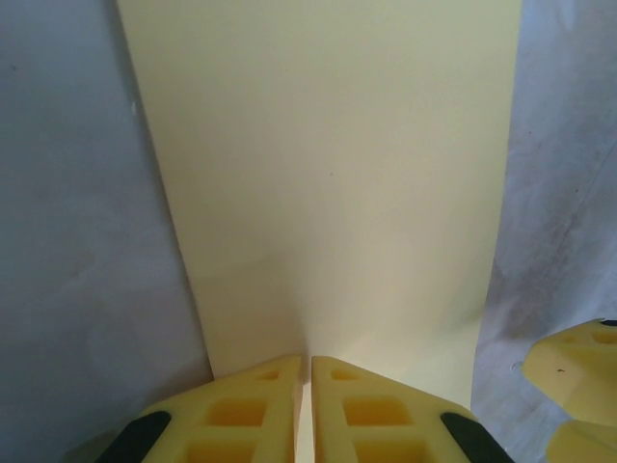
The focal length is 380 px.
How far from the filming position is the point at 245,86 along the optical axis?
0.206 feet

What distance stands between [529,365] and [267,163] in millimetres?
130

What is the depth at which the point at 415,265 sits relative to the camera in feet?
0.350

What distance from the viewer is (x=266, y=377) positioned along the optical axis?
0.079 meters

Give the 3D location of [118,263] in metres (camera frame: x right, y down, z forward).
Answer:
(-0.030, 0.005, 0.061)

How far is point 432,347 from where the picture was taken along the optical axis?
0.417 feet

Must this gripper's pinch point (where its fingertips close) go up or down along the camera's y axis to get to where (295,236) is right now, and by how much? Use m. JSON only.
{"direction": "up", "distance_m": 0.034}

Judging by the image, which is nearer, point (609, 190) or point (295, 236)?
point (295, 236)

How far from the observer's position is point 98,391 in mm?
67

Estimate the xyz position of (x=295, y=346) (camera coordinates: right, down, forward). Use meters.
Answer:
(-0.002, 0.027, 0.090)

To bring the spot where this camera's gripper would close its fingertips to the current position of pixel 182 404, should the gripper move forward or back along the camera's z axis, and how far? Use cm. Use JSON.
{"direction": "back", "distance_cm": 2.7}

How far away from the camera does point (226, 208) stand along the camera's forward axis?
68mm

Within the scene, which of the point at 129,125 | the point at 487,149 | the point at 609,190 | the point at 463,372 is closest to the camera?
the point at 129,125

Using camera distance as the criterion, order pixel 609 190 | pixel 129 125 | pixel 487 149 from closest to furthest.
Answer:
pixel 129 125, pixel 487 149, pixel 609 190

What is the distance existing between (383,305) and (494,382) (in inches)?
4.13

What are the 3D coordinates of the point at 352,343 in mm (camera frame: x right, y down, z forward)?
(13, 29, 102)

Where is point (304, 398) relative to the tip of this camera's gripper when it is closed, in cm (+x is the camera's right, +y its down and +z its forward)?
(0.0, 0.7, 0.1)

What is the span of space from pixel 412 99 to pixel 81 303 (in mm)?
76

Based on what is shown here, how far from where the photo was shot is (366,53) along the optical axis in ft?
0.242

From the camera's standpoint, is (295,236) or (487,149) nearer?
(295,236)

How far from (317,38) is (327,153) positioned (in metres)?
0.021

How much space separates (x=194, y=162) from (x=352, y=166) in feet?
0.113

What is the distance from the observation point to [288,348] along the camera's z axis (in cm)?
8.9

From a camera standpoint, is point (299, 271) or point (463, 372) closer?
point (299, 271)

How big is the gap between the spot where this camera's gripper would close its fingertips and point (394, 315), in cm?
3.2

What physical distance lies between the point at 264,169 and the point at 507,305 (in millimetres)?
126

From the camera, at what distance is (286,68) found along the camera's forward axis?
0.215 feet
